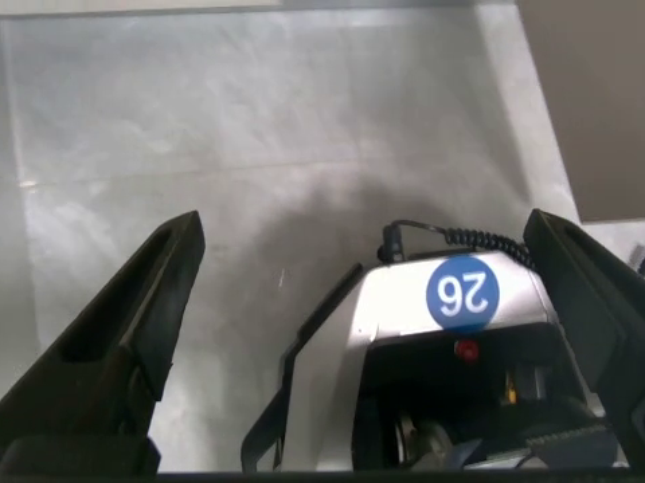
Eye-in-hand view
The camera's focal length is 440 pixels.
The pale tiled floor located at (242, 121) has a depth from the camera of 74.3 cm.
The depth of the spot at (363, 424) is 53.2 cm.
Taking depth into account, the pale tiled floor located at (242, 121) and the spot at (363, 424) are 51.2 cm apart.
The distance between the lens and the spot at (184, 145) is 73.3 cm.
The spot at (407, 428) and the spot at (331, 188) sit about 40.8 cm from each other.
